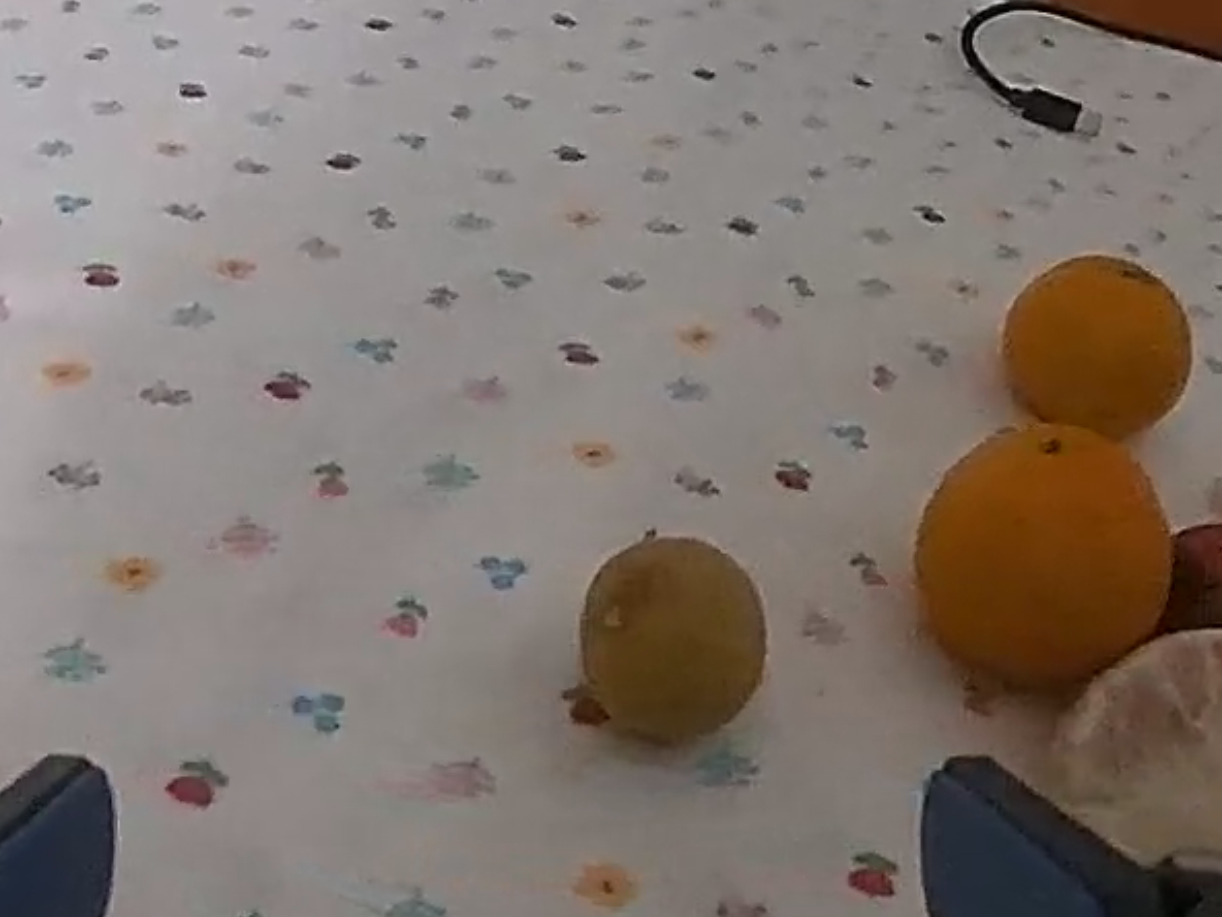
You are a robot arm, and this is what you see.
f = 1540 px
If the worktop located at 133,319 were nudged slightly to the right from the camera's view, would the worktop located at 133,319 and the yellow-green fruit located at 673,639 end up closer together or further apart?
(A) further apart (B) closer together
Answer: (B) closer together
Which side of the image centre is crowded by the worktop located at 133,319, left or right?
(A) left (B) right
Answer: (A) left
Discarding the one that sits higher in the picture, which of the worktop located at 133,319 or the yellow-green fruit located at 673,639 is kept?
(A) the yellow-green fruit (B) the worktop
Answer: (A) the yellow-green fruit
